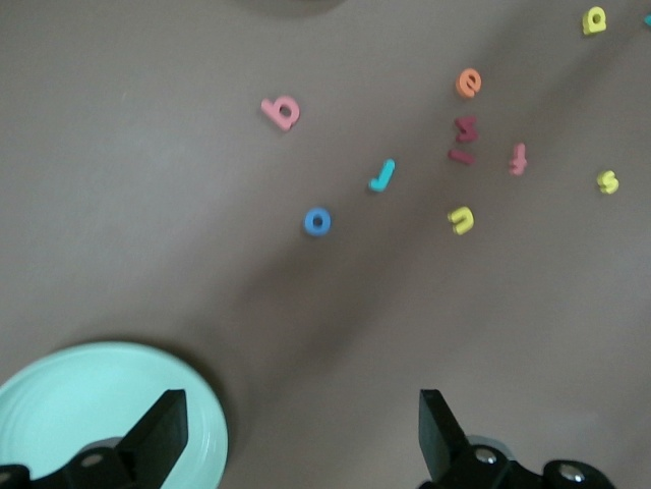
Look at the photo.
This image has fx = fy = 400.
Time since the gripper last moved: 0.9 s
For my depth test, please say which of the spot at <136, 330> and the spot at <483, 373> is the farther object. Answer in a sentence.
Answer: Out of the spot at <136, 330> and the spot at <483, 373>, the one further from the camera is the spot at <483, 373>.
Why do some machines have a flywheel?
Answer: A flywheel stores rotational energy and helps keep the machine's speed steady.
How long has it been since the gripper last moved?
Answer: 0.9 seconds
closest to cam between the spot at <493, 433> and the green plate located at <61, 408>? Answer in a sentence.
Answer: Weighing the spot at <493, 433> against the green plate located at <61, 408> for camera distance, the nearer is the green plate located at <61, 408>.
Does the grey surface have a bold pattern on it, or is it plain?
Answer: It is plain, with no bold pattern, just some soft shadows across it.
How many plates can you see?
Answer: There is one plate.
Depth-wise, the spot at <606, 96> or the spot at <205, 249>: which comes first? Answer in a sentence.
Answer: Of the spot at <606, 96> and the spot at <205, 249>, the camera is closer to the spot at <205, 249>.
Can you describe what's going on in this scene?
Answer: Small colourful pieces, many shaped like letters, are scattered across a plain grey surface. A pale turquoise plate sits at the lower left, and two black gripper fingers reach in from the bottom edge.
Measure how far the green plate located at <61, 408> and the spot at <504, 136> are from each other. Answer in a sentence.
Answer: The Euclidean distance from the green plate located at <61, 408> to the spot at <504, 136> measures 50.5 cm.
